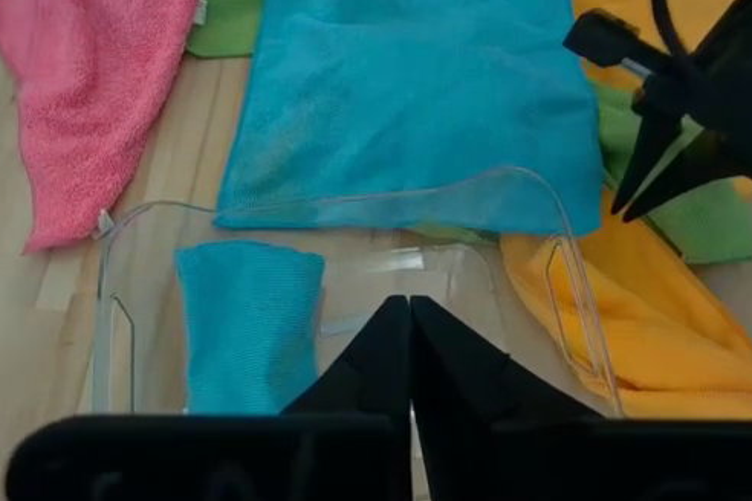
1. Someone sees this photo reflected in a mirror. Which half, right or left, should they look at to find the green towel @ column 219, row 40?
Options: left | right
right
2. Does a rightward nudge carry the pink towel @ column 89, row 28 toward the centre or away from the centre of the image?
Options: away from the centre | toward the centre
toward the centre
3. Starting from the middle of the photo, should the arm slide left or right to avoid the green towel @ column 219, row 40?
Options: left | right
right
